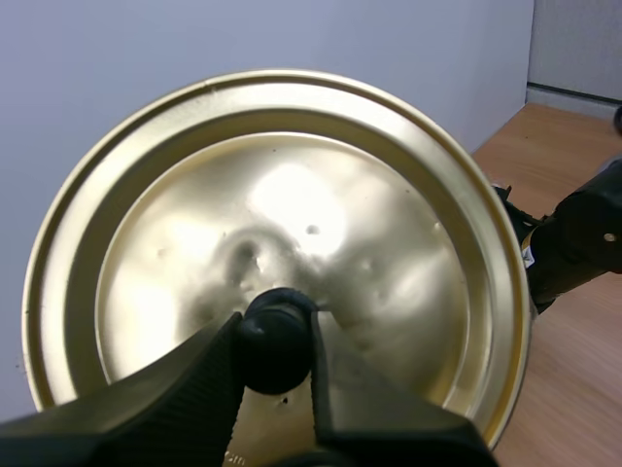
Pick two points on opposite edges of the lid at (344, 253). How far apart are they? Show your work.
True size ~ 17.3 cm
Opposite edges: (41, 229), (522, 268)
Size in the image = sqrt((522 - 41)**2 + (268 - 229)**2) = 483 px
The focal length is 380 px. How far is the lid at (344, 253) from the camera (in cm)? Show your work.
Depth = focal length * true size / size in the image = 380 * 17.3 / 483 = 13.6 cm
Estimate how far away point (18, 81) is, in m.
0.269
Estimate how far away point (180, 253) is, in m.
0.143
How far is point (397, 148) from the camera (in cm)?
13.8
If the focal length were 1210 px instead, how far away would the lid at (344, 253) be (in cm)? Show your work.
Depth = focal length * true size / size in the image = 1210 * 17.3 / 483 = 43.3 cm
